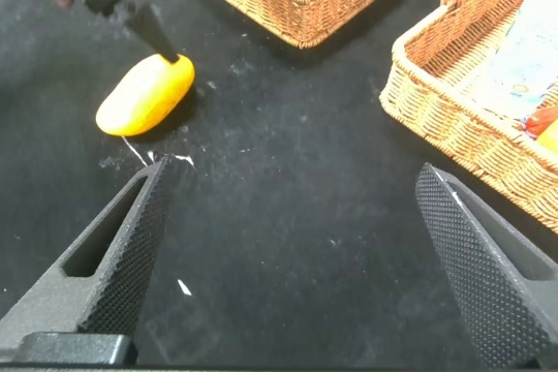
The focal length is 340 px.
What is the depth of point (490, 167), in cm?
29.4
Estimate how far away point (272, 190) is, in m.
0.330
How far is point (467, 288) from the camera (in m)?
0.091
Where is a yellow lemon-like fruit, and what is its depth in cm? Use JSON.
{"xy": [153, 87], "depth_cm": 35.3}
